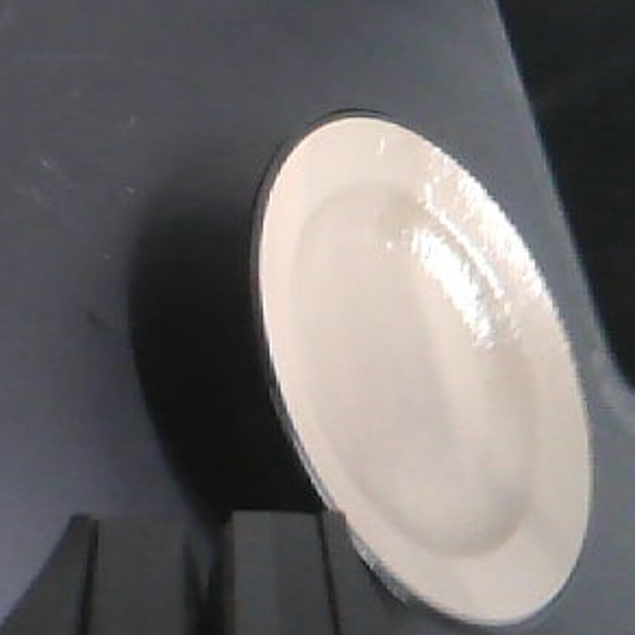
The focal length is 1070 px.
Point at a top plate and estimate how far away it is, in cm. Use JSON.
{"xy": [420, 357], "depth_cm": 48.3}
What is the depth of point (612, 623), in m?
0.57
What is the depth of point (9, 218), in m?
0.39
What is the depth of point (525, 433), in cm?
49.9
